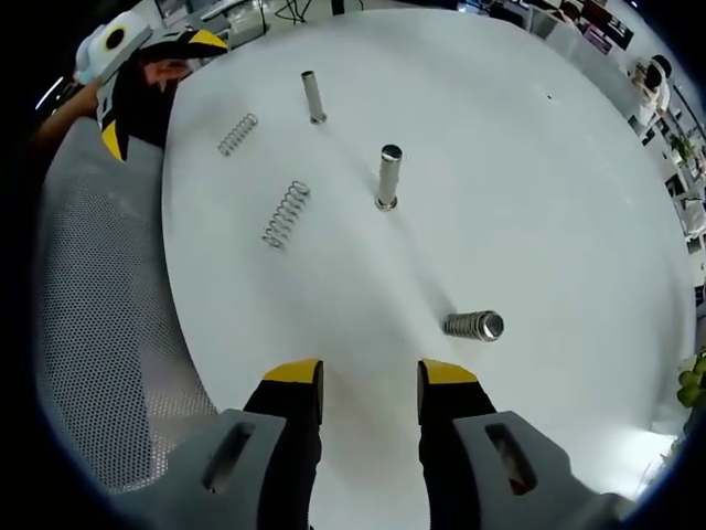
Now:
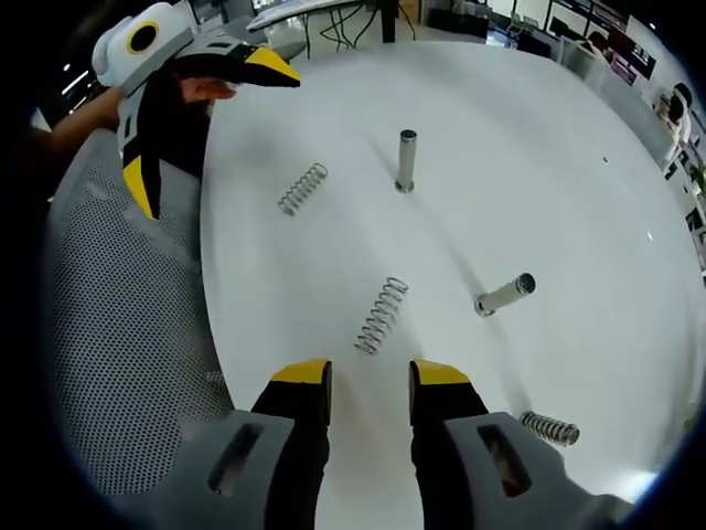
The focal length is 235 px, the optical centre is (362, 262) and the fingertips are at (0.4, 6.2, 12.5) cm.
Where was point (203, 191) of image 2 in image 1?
[164, 155]
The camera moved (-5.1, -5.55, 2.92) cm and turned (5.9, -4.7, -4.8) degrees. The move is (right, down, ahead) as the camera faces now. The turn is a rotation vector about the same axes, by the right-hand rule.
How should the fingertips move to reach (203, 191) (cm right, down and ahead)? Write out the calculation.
Same point in image 1: (164, 155)
Lens distortion: too large to triangulate
Depth ≈ 21.9 cm
Right of the camera ≈ -18.5 cm
Down from the camera ≈ -8.3 cm
From the fingertips = (right, down, depth) − fingertips = (-18.5, -8.3, 21.9) − (0.4, 6.2, 12.5) = (-18.9, -14.5, 9.4) cm
Would the fingertips close on that exact spot? no
